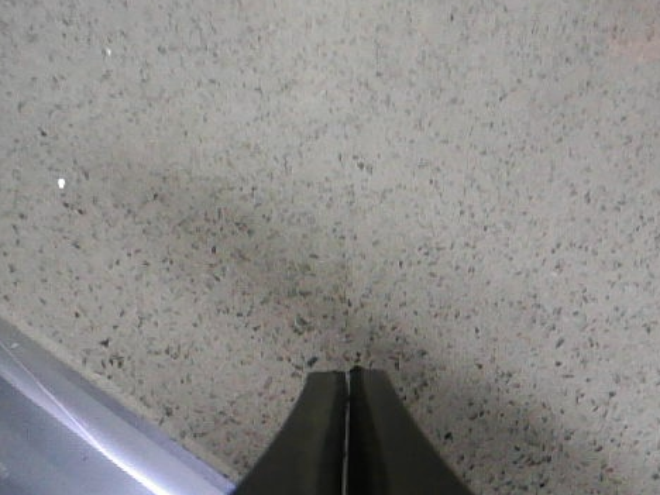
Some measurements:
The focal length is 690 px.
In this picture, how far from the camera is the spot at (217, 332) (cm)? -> 22.9 cm
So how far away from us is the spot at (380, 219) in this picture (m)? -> 0.252 m
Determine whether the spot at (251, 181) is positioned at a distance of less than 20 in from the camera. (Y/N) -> Y
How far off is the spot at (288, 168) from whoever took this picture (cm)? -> 26.3 cm
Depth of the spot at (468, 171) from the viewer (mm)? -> 265 mm
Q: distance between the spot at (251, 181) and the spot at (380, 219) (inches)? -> 2.0 in
